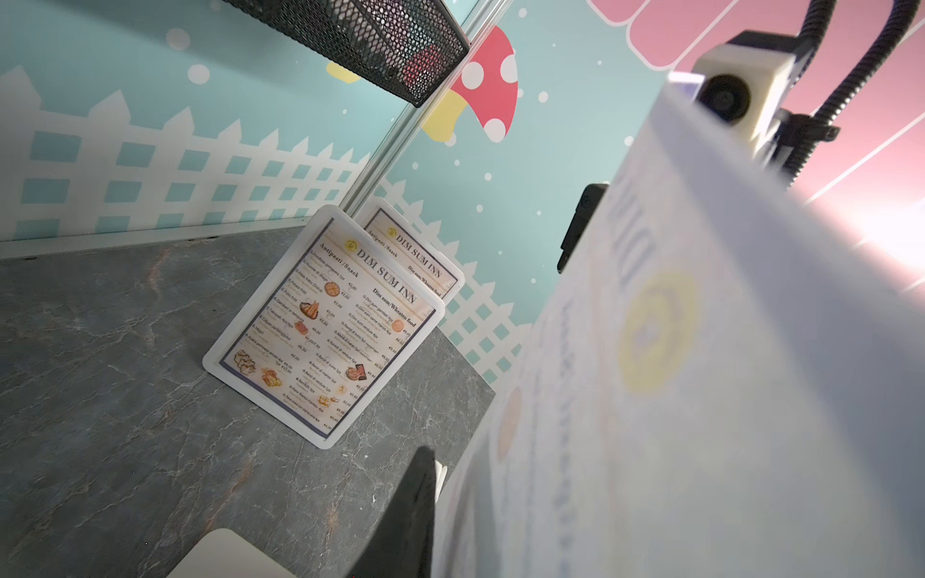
Operator: Along the line the hand is pointing, how far ahead of the fingertips does the menu seen at (325, 334) lie?
Robot: About 233 mm.
Operator: Is the target, the menu seen at (325, 334), left or right of where the fingers are?
Robot: Left, judging by the image.
